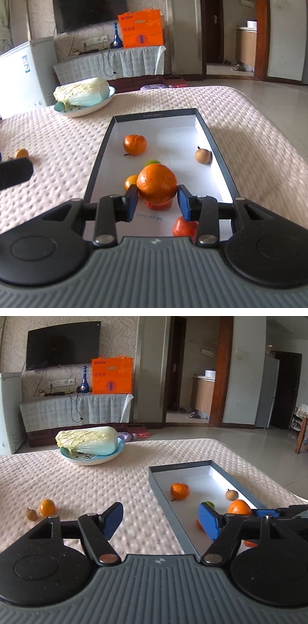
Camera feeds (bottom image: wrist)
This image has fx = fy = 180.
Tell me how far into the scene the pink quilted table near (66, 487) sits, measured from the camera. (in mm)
The pink quilted table near (66, 487) appears at a camera distance of 382 millimetres.
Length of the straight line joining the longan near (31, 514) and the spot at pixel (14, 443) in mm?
distance from the longan near (31, 514) to the spot at pixel (14, 443) is roughly 1737 millimetres
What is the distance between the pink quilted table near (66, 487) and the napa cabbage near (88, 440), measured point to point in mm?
The distance separating the pink quilted table near (66, 487) and the napa cabbage near (88, 440) is roughly 157 millimetres.
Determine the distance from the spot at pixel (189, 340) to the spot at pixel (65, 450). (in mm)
Between the spot at pixel (189, 340) and the spot at pixel (65, 450), the distance is 3617 millimetres.
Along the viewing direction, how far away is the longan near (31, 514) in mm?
The z-distance from the camera to the longan near (31, 514) is 272 millimetres.
